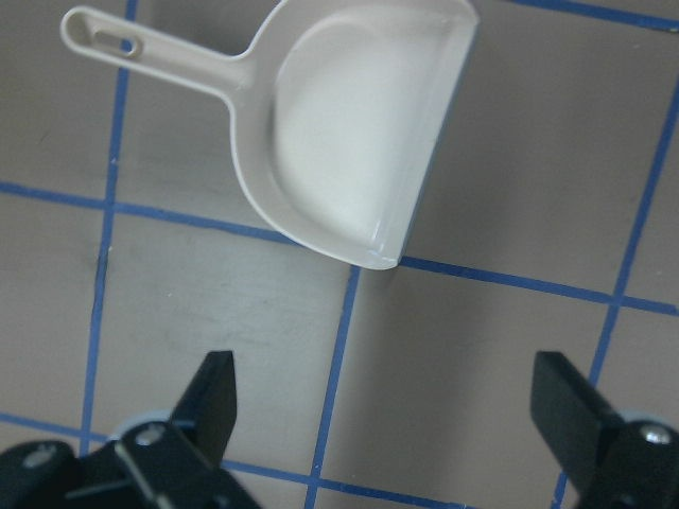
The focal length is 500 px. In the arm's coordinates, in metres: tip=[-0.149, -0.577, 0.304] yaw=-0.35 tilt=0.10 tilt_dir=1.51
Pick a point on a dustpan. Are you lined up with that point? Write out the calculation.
Dustpan: at (337, 92)
Spot straight below the gripper: (377, 261)
Gap right in the image ≈ -0.033 m
Gap up in the image ≈ 0.146 m
Image right, in the arm's axes = (cos(yaw), sin(yaw)) = (cos(-0.35), sin(-0.35)) = (0.939, -0.343)
Image up, in the arm's axes = (-sin(yaw), cos(yaw)) = (0.343, 0.939)
Move = gap right × image right + gap up × image up = -0.033 × (0.939, -0.343) + 0.146 × (0.343, 0.939) = (0.019, 0.148) m
Target = tip + move = (-0.149, -0.577) + (0.019, 0.148) = (-0.130, -0.429) m
Distance to move = √(0.019² + 0.148²) = 0.149 m
Lined up (within 0.02 m)? 0.149 ≥ 0.02, so no
